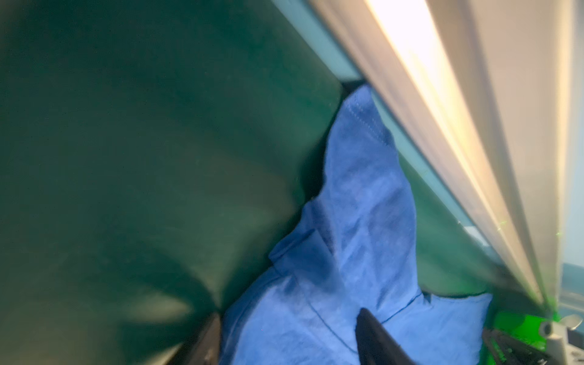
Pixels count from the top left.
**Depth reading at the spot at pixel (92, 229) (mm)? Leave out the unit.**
72

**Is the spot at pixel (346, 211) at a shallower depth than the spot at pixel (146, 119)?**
Nope.

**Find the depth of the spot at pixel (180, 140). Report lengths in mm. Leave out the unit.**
85

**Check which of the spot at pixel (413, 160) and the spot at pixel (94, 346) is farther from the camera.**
spot at pixel (413, 160)

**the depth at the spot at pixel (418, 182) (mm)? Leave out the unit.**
206

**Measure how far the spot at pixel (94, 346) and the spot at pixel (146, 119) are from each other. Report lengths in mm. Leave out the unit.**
81

